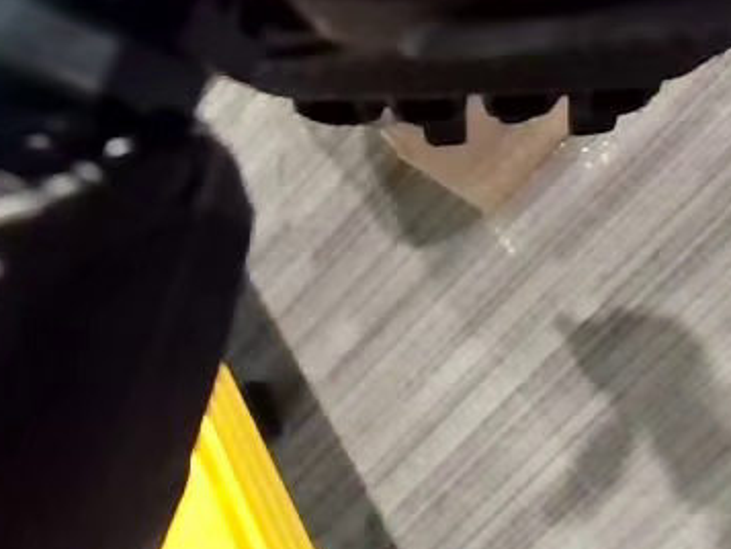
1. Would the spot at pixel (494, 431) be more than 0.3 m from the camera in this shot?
yes
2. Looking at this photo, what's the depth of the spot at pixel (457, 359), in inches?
26.6 in
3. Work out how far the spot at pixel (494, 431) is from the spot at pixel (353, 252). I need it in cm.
26.7 cm
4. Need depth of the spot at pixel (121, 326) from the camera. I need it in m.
0.053 m
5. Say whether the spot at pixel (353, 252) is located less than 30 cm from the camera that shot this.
no
